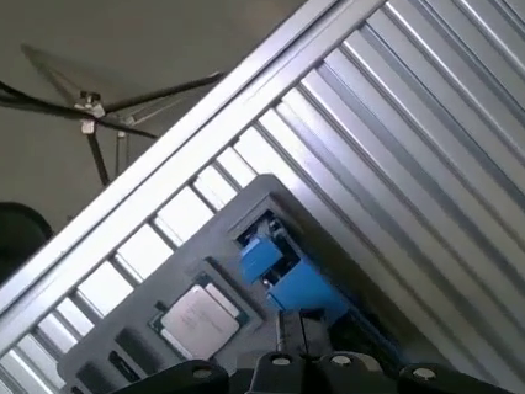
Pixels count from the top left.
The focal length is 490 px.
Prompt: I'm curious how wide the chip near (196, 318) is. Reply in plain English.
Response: The true width of the chip near (196, 318) is 4.4 centimeters.

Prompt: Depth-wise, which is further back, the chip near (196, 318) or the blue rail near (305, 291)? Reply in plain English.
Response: For the chip near (196, 318) versus the blue rail near (305, 291), the deeper object is the chip.

